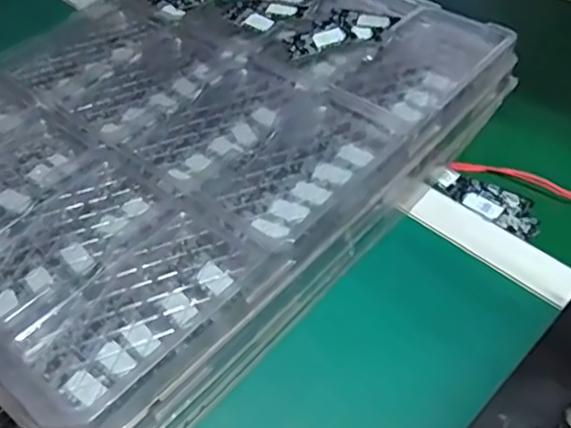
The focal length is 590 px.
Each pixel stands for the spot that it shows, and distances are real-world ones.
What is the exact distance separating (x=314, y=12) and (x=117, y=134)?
0.915 feet

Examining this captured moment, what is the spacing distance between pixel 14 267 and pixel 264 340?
195mm

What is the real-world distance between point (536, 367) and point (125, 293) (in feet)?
0.857

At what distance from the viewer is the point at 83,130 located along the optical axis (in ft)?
1.783

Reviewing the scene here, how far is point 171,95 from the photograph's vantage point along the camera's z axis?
57.6cm

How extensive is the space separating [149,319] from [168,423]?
0.225ft

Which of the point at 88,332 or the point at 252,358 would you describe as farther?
the point at 252,358

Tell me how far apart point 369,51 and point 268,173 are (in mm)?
199

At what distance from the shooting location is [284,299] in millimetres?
433

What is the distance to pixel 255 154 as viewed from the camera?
512 mm

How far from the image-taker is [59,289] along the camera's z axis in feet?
1.312

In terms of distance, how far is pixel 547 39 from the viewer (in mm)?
1086

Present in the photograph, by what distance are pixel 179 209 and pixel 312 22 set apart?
301 millimetres

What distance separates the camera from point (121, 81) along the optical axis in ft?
1.949

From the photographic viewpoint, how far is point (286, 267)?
1.396 ft

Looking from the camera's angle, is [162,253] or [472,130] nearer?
[162,253]

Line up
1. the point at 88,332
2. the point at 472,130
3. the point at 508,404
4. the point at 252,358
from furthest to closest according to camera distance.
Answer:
1. the point at 472,130
2. the point at 252,358
3. the point at 88,332
4. the point at 508,404

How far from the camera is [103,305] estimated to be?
1.311 ft

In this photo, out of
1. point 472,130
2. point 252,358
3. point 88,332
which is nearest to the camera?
point 88,332

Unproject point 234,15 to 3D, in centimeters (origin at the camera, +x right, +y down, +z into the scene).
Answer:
(-5.9, -22.3, 66.9)

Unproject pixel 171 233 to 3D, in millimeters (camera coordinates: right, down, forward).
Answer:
(-88, 15, 446)

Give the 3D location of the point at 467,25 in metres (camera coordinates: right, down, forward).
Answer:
(0.184, -0.194, 0.648)

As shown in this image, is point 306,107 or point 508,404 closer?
point 508,404
